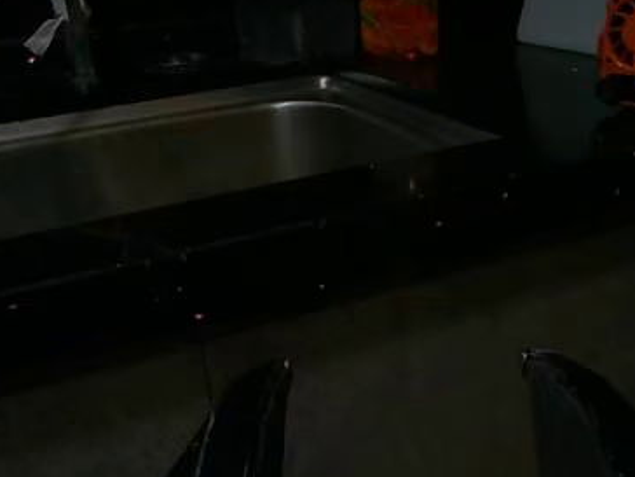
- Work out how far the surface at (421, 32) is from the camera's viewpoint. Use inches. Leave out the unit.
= 30.8
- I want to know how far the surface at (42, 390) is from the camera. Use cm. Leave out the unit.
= 37.2
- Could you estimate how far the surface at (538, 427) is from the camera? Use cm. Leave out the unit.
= 10.3
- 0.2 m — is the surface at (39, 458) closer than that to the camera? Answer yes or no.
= no
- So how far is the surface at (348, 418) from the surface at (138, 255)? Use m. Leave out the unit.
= 0.189
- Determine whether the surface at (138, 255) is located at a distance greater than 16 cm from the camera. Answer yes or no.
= yes
